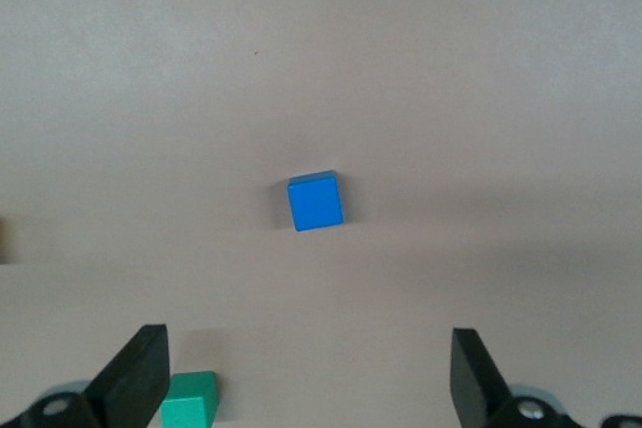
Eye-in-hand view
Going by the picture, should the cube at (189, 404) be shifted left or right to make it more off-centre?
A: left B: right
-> A
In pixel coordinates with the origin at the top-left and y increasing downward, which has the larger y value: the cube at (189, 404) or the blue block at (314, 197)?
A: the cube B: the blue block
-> A
